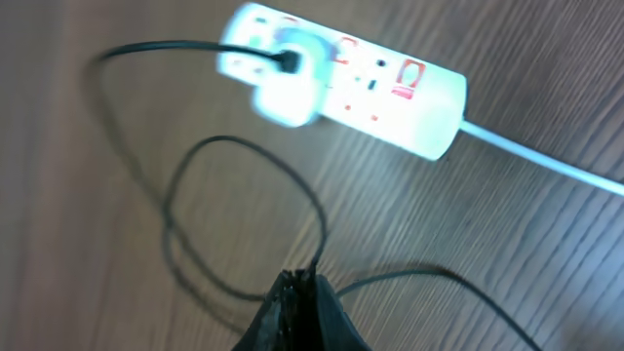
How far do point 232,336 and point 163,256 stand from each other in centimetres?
12.4

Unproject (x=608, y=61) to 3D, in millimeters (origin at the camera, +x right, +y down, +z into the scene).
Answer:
(202, -76, 212)

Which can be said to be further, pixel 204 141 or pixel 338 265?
pixel 204 141

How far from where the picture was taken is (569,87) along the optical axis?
0.221m

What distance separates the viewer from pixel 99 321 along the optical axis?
43.8cm

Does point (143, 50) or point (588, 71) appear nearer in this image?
point (588, 71)

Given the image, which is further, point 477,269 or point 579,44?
point 477,269

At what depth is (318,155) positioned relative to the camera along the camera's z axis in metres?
0.290

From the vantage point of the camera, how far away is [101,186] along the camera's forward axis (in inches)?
15.25

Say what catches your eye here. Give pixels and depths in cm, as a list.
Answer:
- socket [370, 83]: 23.8 cm
- plug [288, 83]: 22.6 cm
- red switch [407, 79]: 23.0 cm

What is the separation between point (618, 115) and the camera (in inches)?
8.47

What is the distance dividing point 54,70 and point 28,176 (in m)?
0.160

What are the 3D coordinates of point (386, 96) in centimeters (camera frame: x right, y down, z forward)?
(5.8, -5.8, 23.6)

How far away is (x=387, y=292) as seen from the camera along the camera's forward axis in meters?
0.293

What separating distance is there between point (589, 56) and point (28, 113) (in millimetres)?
580

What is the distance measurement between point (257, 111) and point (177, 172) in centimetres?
11.9

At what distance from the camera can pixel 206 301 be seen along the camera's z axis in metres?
0.367

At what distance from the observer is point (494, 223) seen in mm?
253
